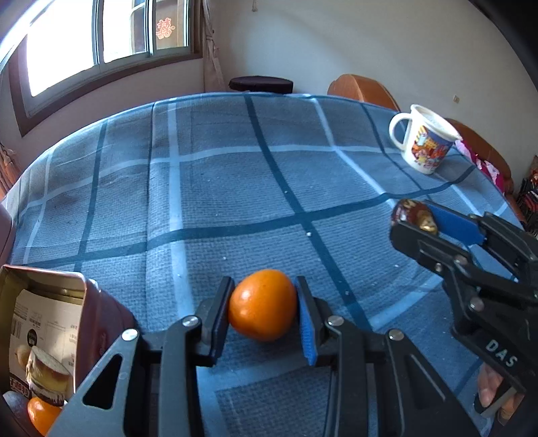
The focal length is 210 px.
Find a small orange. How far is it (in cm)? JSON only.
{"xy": [262, 308], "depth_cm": 8.7}
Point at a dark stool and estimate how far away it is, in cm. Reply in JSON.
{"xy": [266, 84], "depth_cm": 146.7}
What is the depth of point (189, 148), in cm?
20.7
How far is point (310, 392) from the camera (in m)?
0.09
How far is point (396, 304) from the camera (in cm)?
12.2
